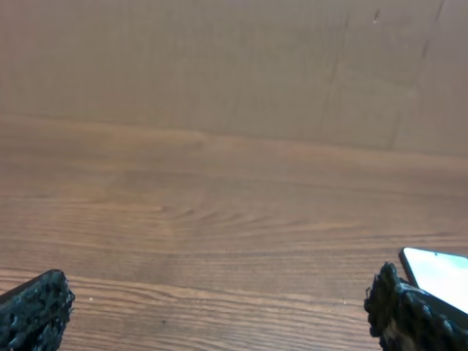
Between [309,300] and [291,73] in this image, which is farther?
[291,73]

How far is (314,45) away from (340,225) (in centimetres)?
32.0

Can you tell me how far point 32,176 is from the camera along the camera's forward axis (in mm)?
435

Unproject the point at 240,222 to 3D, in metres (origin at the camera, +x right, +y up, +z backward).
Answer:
(0.008, -0.058, -0.387)

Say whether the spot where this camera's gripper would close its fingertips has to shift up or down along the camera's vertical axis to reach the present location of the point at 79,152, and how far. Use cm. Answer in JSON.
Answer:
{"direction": "up", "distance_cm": 7.1}

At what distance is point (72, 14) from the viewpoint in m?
0.529

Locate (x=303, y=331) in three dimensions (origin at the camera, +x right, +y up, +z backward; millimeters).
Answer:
(59, -133, -269)

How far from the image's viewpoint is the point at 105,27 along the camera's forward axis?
53.9 cm

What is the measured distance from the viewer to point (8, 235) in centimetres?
33.0

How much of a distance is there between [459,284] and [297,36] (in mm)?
425

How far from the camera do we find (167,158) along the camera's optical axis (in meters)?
0.513

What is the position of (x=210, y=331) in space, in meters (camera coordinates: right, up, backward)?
(-0.020, -0.129, -0.260)

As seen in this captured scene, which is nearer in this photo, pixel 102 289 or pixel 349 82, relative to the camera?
pixel 102 289

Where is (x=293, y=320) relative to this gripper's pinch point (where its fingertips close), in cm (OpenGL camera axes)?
(5.5, -9.3, -18.2)

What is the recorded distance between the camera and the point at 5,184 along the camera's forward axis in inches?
16.16

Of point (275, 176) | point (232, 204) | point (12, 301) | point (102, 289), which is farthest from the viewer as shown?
point (275, 176)

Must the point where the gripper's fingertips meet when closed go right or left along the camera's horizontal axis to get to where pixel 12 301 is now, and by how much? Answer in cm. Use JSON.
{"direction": "left", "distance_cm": 4.7}

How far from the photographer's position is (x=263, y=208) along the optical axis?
416 millimetres

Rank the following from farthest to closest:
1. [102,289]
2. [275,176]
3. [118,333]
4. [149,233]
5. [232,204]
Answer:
[275,176] → [232,204] → [149,233] → [102,289] → [118,333]

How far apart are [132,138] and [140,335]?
1.259 ft

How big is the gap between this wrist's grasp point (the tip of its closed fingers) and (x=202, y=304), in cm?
20.5

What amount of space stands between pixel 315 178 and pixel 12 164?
45.7 centimetres

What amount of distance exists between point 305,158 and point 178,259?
1.046 feet

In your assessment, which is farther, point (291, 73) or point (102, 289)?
point (291, 73)

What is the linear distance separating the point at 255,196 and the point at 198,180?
88 mm

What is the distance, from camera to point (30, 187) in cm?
40.9

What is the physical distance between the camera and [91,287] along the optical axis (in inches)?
11.26
